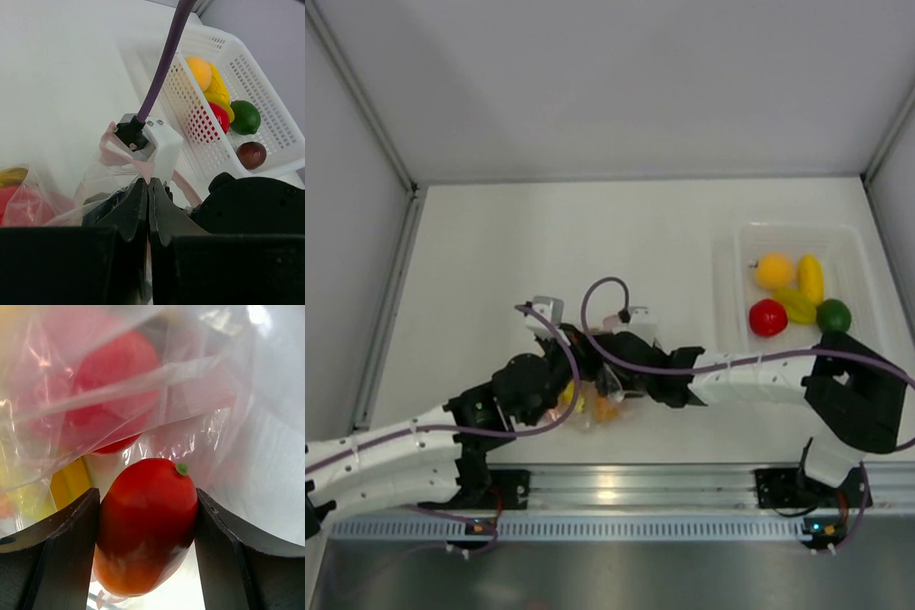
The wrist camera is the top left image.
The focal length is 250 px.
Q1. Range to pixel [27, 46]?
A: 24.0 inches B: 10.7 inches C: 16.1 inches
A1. C

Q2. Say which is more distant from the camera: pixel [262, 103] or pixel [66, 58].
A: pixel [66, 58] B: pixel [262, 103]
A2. B

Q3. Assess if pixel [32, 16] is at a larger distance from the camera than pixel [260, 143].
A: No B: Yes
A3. A

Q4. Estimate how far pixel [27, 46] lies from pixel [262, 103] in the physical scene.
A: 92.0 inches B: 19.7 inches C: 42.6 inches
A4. B

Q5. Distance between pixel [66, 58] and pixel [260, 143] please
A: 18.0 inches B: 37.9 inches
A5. A

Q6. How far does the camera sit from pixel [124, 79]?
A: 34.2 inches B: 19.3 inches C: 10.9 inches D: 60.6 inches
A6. B

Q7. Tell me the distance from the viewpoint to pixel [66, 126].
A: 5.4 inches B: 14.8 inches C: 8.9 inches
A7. B

